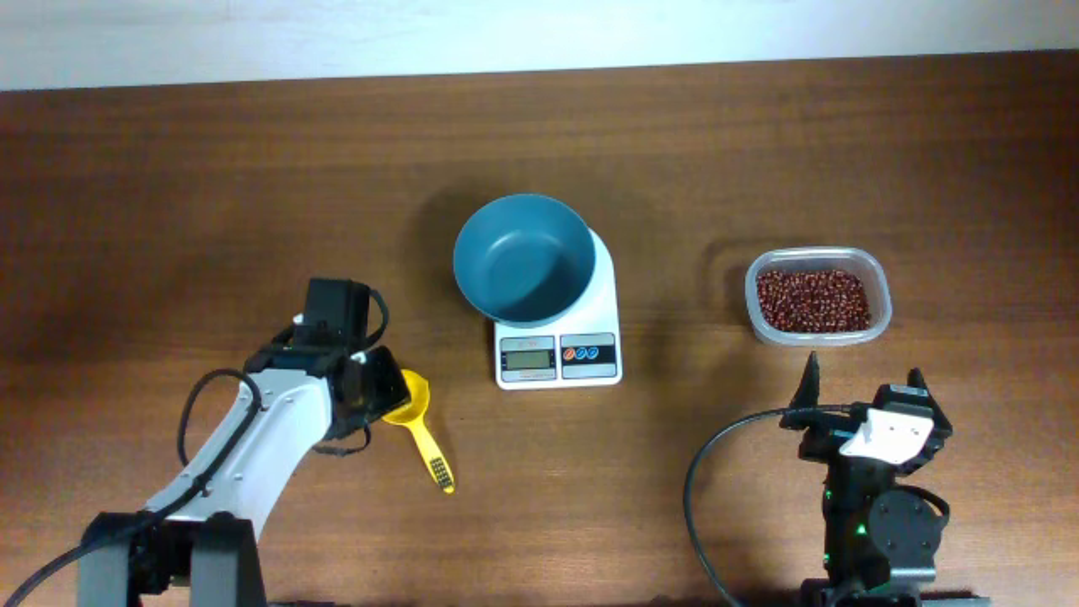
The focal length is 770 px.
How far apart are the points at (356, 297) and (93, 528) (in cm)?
32.9
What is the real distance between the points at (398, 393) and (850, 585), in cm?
46.0
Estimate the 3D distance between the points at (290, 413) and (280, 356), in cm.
8.3
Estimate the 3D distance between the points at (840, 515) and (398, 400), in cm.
43.9
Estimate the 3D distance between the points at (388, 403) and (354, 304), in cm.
13.2
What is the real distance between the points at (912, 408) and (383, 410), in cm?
52.9
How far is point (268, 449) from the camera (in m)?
0.522
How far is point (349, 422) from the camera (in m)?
0.801
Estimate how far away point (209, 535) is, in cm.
43.3
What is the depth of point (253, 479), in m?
0.493
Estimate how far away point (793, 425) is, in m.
0.737
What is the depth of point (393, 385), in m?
0.807
